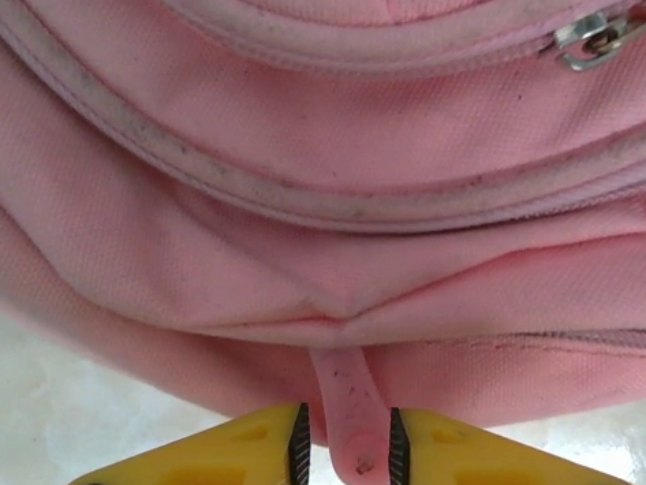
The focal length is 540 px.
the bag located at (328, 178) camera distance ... 0.088 m.
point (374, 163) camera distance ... 0.087 m.
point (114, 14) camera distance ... 0.084 m.
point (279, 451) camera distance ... 0.074 m.
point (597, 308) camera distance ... 0.084 m.
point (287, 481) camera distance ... 0.076 m.
